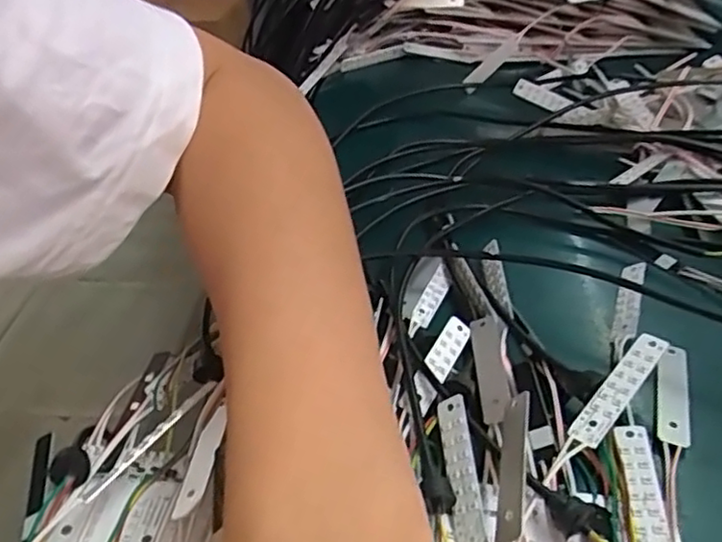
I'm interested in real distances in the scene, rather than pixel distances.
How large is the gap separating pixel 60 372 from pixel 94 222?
1159 mm

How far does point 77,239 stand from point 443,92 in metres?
0.35

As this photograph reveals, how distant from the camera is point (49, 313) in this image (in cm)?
137.8

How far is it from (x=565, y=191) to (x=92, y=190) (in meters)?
0.27

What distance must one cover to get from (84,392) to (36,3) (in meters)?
1.17

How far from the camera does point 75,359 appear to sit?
130.7 cm

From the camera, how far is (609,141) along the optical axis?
43.6 cm

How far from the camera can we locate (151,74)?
23.3 cm

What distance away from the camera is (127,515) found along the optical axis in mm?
238

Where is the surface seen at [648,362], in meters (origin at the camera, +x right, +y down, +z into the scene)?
(0.117, 0.037, 0.269)

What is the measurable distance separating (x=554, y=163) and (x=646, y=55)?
0.796ft

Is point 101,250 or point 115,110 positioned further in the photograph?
point 101,250

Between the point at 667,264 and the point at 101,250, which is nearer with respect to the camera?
the point at 101,250

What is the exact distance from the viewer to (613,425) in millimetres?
255

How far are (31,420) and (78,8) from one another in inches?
45.50

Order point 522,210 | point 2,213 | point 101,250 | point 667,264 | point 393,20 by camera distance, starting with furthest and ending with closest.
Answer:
1. point 393,20
2. point 522,210
3. point 667,264
4. point 101,250
5. point 2,213

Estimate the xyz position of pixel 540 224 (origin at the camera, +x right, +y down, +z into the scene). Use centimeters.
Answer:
(10.3, -2.7, 38.3)

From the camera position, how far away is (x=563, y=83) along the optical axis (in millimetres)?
512

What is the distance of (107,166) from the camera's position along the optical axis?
232 mm

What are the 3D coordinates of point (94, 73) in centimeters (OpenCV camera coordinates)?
(-8.8, -6.5, 21.8)

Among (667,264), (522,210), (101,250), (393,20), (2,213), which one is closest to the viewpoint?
(2,213)

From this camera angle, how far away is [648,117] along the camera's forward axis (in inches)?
18.31
